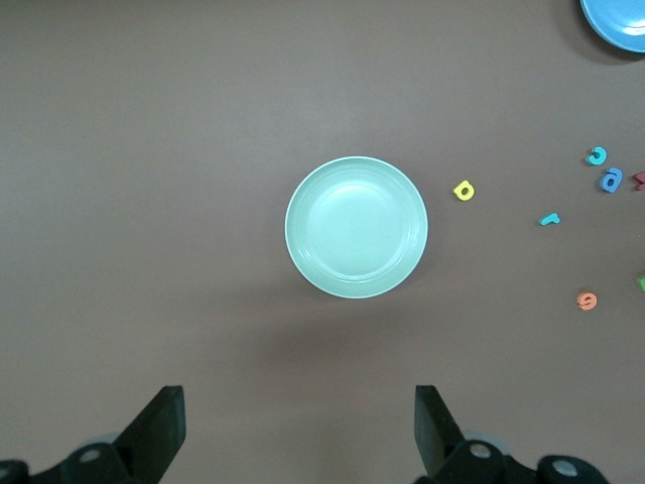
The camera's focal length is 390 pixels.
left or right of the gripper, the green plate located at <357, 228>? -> right
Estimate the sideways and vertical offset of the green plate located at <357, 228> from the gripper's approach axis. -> 5.5 cm to the right, 5.3 cm up
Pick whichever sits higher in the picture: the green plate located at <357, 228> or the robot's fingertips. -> the green plate located at <357, 228>
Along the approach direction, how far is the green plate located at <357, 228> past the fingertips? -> 40.0 cm
